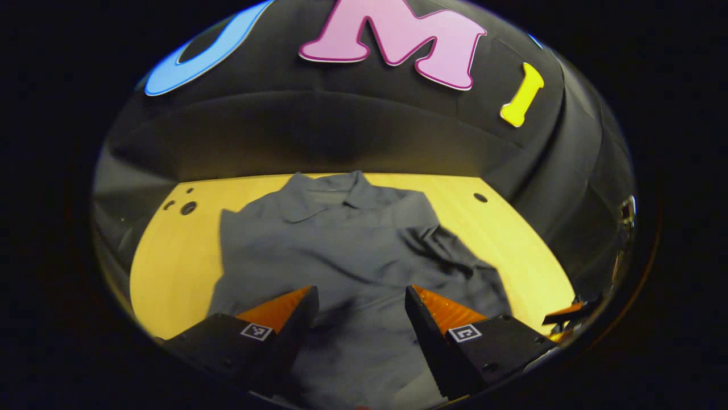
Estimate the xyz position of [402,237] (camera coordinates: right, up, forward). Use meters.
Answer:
(0.074, -0.060, 0.333)

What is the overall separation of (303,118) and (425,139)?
29.3cm

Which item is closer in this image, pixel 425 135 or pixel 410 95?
pixel 410 95

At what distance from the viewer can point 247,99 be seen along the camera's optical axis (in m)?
0.233

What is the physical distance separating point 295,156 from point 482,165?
0.606 meters

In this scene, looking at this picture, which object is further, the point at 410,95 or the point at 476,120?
the point at 476,120

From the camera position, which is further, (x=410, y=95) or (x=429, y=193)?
(x=429, y=193)

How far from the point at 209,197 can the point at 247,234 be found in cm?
24.5

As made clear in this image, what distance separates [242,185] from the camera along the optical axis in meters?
0.403

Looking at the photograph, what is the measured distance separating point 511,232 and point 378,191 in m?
0.409

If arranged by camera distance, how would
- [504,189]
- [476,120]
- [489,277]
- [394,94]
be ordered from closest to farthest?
[489,277]
[394,94]
[476,120]
[504,189]

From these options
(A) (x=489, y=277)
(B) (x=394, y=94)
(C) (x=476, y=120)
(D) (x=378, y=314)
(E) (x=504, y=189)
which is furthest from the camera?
(E) (x=504, y=189)

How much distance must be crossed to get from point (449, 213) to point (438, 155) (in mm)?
193

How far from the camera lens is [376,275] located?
0.265m

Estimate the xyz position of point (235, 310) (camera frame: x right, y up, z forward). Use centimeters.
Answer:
(-17.6, -15.8, 16.4)

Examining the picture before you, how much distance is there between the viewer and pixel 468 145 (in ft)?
1.453

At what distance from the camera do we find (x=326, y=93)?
0.269 meters

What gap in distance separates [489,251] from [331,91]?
501 millimetres

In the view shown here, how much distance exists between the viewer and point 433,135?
401 millimetres

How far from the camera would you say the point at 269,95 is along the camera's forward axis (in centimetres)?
24.1

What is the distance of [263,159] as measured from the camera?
38.0 centimetres

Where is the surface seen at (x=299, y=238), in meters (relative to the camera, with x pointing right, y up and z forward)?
(-0.112, -0.058, 0.300)

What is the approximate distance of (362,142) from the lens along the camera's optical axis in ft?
1.280
